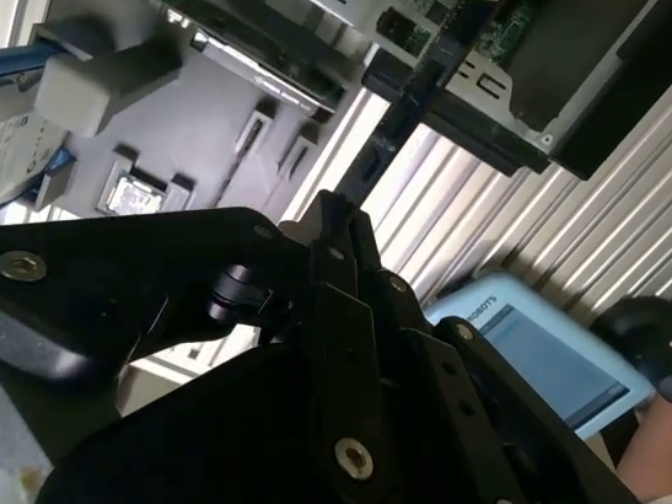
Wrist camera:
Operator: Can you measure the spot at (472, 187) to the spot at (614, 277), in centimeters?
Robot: 16.2
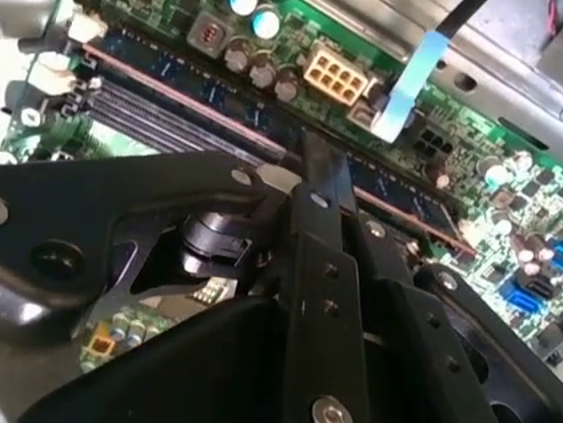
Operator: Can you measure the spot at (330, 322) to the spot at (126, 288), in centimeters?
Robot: 3.9
